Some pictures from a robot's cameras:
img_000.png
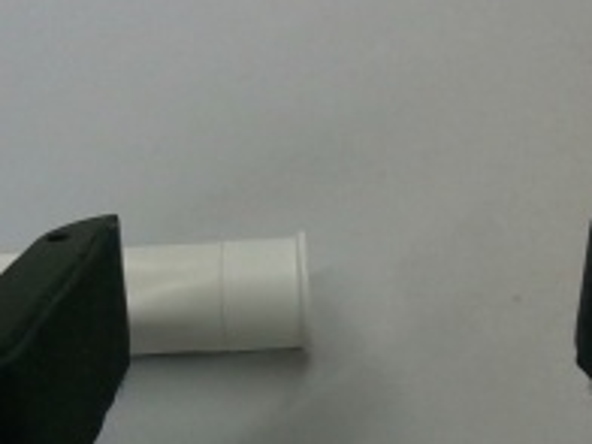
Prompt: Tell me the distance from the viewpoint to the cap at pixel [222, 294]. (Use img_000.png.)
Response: 13.8 centimetres.

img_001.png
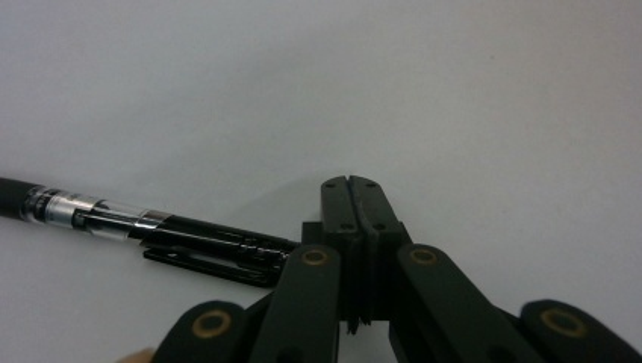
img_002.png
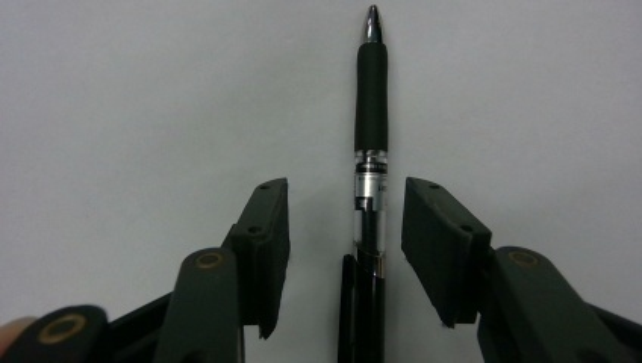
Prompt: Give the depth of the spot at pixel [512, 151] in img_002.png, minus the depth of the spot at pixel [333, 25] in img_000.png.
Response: -10.1 centimetres.

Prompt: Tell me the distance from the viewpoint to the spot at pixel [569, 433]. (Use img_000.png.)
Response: 14.5 centimetres.

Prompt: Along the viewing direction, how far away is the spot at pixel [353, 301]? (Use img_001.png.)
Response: 7.8 centimetres.

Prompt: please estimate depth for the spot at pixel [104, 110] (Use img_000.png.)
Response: 19.8 centimetres.

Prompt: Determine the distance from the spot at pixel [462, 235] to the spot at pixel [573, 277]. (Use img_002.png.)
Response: 7.4 centimetres.

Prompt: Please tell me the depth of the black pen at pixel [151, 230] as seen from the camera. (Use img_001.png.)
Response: 10.5 centimetres.

